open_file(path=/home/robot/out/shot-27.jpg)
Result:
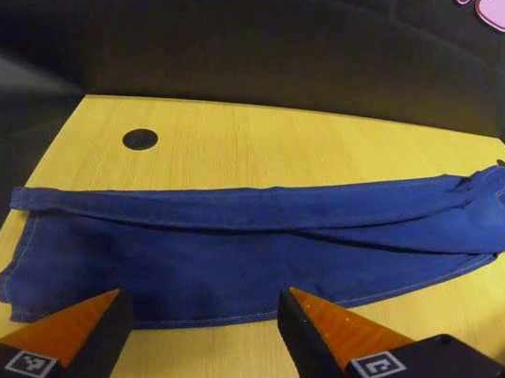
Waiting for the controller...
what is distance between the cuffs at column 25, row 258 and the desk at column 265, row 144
Around 38.3 centimeters.
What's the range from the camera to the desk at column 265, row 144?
That's 47.4 centimeters.
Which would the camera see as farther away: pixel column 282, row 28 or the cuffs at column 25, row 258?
Pixel column 282, row 28 is the farther one.
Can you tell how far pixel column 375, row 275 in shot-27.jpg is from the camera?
It's roughly 32.2 centimeters from the lens.
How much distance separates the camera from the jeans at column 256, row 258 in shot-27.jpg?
Approximately 31.6 centimeters.
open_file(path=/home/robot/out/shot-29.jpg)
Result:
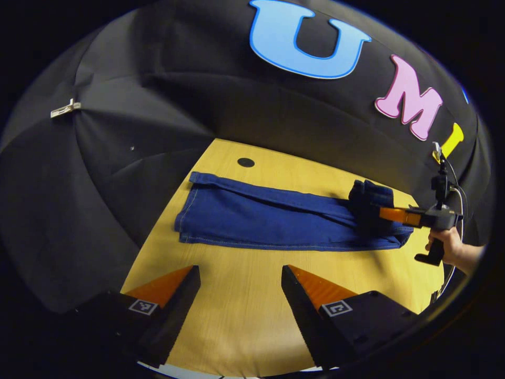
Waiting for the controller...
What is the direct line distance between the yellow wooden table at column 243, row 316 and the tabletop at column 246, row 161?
Looks like 46.1 centimeters.
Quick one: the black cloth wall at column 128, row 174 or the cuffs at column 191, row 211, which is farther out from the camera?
The black cloth wall is further away.
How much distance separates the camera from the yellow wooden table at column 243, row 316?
About 18.5 centimeters from the camera.
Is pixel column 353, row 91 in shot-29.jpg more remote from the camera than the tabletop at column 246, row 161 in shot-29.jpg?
No
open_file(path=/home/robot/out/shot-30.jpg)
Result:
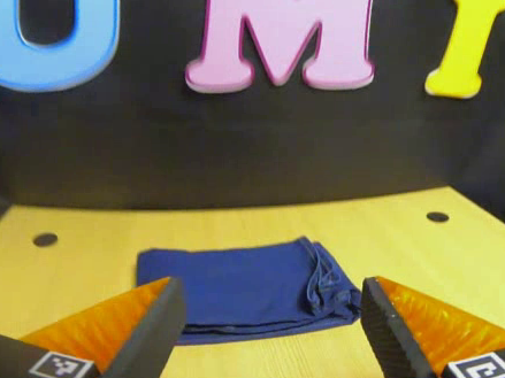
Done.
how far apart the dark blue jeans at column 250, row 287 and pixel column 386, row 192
It's about 39.4 centimeters.
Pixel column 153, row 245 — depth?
I'd say 71.4 centimeters.
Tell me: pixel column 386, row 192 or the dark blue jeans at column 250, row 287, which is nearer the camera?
The dark blue jeans at column 250, row 287 is closer to the camera.
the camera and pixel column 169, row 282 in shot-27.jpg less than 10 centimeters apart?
No
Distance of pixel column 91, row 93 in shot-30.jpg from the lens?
Estimated at 55.2 centimeters.
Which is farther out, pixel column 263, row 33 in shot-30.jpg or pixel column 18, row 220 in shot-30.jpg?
That would be pixel column 18, row 220 in shot-30.jpg.
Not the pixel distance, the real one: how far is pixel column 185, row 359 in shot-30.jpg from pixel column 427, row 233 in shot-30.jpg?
Around 53.8 centimeters.
